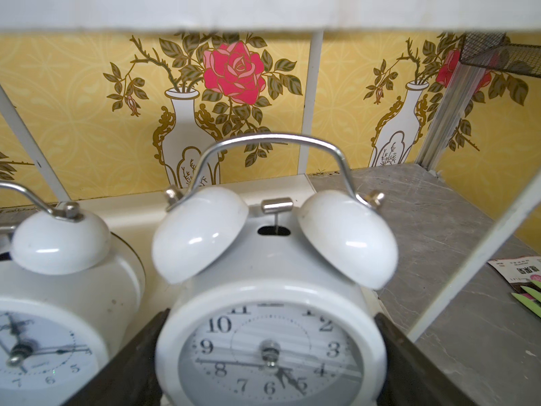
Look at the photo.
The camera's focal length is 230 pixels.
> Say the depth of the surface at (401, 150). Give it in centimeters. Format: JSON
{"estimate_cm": 67.2}
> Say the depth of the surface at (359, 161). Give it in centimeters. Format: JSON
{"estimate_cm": 65.7}
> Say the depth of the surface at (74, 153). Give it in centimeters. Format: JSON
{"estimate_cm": 47.0}
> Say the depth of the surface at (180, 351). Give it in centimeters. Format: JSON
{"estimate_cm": 6.7}
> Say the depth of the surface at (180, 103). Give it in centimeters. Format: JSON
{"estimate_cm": 46.1}
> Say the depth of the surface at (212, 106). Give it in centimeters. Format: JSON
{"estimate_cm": 47.9}
